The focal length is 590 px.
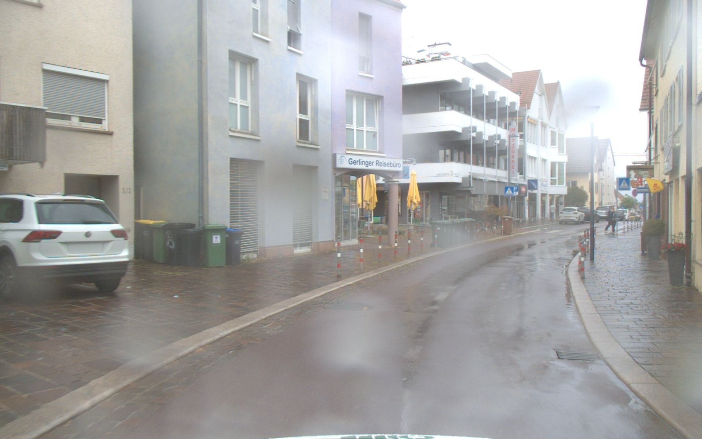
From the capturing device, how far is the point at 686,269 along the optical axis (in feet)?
49.9

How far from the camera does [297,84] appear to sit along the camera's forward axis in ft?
62.8

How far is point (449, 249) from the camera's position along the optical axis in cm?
2337

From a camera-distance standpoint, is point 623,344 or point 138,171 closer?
point 623,344

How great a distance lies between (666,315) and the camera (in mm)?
8894

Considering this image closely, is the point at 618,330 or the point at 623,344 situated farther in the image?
the point at 618,330

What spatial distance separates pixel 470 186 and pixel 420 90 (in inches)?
318

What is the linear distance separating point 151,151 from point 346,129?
7316 millimetres

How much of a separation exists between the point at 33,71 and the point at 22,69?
29cm

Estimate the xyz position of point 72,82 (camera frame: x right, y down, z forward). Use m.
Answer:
(-7.28, -3.25, 15.13)

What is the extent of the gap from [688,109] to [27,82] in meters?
16.0

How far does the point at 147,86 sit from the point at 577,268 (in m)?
13.4

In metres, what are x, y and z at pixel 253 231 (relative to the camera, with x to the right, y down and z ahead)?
(-3.09, 0.44, 17.75)

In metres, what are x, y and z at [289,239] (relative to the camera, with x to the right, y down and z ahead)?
(-2.13, 0.72, 18.71)

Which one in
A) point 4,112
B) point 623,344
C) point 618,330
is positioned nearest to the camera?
point 623,344

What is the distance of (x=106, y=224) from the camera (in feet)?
31.8

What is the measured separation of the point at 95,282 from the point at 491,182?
40.8 m

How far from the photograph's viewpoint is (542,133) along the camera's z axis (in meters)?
65.6

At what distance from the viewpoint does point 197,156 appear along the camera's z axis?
52.1ft

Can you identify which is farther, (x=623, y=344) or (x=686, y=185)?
(x=686, y=185)

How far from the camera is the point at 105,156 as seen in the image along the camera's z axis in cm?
1563

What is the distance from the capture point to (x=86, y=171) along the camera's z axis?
50.2 ft

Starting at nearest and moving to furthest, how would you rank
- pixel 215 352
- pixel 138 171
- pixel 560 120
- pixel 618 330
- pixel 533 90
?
pixel 215 352 → pixel 618 330 → pixel 138 171 → pixel 533 90 → pixel 560 120
